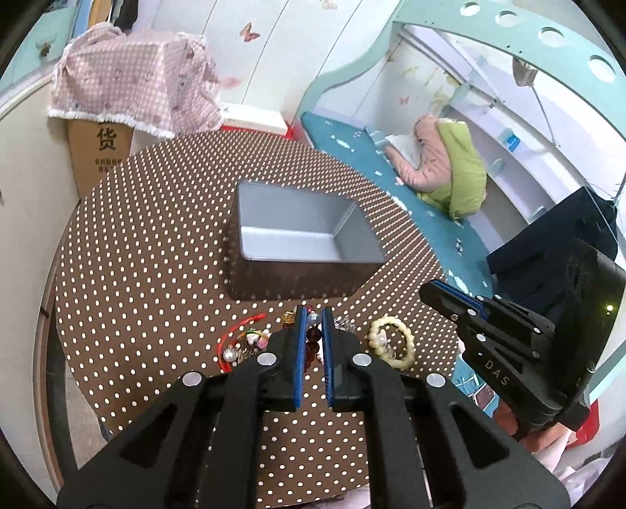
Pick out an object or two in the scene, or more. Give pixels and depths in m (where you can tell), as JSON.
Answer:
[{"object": "pale green bead bracelet", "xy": [391, 343]}, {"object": "pink-covered cardboard box", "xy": [117, 118]}, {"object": "grey rectangular tin", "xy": [301, 243], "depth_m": 0.296}]

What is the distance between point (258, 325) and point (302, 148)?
15.11 inches

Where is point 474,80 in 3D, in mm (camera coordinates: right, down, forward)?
(1351, -1434, 1271)

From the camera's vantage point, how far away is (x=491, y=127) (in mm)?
1230

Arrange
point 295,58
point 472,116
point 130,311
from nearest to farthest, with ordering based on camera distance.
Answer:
point 130,311 → point 295,58 → point 472,116

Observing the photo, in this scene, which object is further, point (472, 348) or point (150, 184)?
point (150, 184)

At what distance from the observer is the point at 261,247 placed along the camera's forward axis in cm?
26.6

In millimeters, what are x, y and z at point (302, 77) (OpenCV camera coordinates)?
(-70, -1131, 1255)

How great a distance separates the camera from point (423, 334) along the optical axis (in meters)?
0.28

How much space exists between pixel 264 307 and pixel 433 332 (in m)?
0.23

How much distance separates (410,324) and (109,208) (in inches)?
16.05

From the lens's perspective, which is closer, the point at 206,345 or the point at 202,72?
the point at 206,345

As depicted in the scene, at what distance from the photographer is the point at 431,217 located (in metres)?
1.23

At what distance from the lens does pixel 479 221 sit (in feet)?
4.74

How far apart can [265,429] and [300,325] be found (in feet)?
0.43

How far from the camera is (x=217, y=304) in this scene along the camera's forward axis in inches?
8.15

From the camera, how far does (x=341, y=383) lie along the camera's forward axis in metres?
0.07

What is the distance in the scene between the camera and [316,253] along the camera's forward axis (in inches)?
11.65
